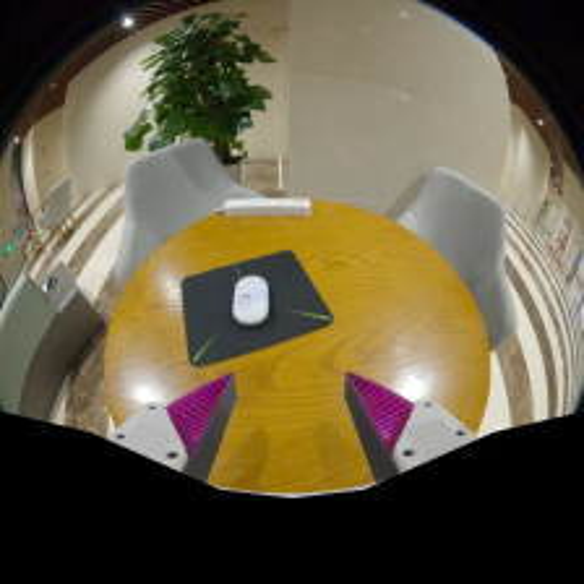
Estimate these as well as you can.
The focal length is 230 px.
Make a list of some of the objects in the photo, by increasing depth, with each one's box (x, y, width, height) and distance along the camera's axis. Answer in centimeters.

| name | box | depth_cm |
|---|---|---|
| white computer mouse | [232, 276, 37, 50] | 38.1 |
| black mouse pad | [182, 250, 152, 115] | 39.7 |
| white power strip | [219, 198, 91, 18] | 57.9 |
| gray chair | [115, 138, 146, 146] | 95.2 |

